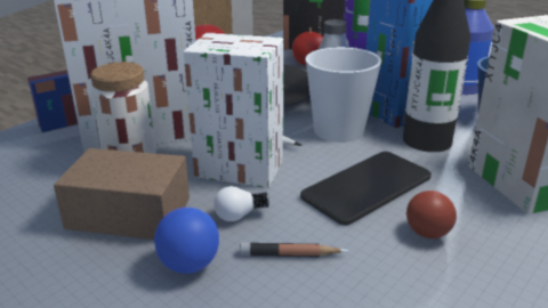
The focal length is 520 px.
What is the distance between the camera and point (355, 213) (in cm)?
52.5

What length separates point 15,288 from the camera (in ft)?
1.452

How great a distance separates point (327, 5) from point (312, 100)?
1.147ft

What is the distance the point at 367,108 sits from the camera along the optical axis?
2.153 feet

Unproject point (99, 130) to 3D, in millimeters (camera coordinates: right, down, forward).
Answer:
(-196, -27, 573)

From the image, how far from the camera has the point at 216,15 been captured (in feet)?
9.092

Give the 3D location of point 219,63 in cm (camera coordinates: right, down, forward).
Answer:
(-5.5, -9.2, 51.8)

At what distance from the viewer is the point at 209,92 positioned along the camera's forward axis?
537 mm

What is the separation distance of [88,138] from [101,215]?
6.98 inches

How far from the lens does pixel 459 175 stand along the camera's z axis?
60.3 cm

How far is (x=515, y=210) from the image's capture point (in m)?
0.545

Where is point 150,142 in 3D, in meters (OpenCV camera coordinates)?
(-0.144, -0.014, 0.593)

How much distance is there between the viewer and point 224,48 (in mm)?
526

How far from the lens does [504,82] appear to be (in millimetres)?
538
